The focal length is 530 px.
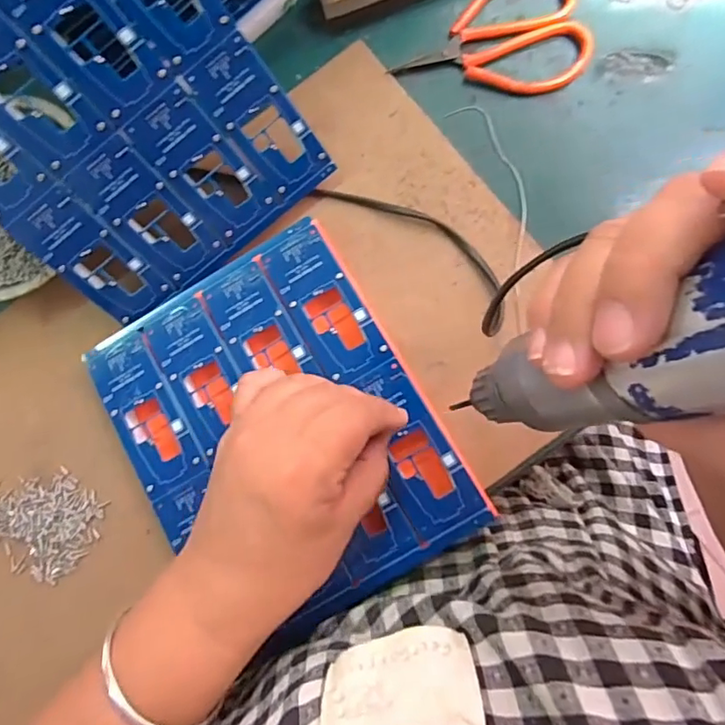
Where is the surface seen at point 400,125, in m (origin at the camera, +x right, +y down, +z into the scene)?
(0.023, -0.149, 0.314)

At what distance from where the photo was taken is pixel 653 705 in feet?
0.630

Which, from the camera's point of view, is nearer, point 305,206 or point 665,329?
point 665,329

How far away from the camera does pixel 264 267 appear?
301 mm

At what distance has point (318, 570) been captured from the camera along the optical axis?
24.8 centimetres

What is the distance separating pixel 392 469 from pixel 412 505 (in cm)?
2.0

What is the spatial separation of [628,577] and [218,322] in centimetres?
26.4

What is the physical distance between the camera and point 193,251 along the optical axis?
0.980ft

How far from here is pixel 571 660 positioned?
8.14 inches

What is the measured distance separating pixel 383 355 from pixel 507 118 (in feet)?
0.541

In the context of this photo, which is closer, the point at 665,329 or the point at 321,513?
the point at 665,329

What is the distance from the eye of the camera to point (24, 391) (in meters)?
0.323

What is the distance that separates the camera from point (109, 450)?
32.6 centimetres

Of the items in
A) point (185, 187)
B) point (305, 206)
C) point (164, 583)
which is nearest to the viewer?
point (164, 583)

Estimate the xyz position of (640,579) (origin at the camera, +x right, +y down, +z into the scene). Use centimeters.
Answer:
(14.9, 11.3, 32.9)

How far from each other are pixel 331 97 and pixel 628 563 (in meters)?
0.324

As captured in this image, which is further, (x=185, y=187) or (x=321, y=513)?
(x=185, y=187)

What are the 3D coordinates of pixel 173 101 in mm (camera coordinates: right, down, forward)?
(-98, -135, 247)

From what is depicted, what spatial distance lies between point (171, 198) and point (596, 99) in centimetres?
26.0

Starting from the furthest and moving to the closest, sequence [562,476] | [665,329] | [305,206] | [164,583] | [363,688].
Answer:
[562,476] > [305,206] > [164,583] > [363,688] > [665,329]

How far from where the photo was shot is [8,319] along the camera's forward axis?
31.7cm

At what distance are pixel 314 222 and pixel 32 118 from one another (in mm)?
158

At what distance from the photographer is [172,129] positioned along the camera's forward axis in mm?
254
